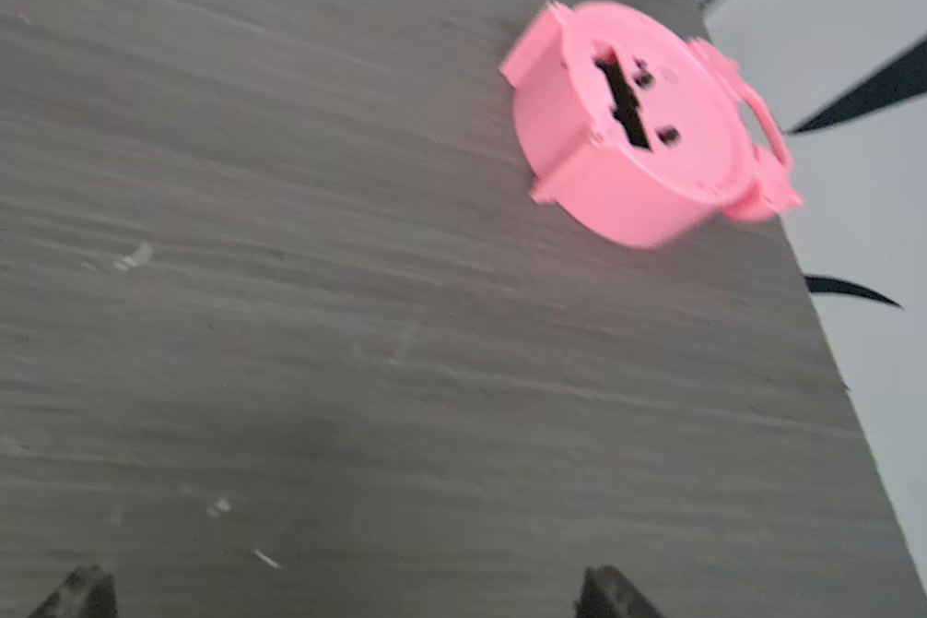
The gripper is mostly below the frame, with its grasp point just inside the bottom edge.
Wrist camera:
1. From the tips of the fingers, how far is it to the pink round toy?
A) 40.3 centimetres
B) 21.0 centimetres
B) 21.0 centimetres
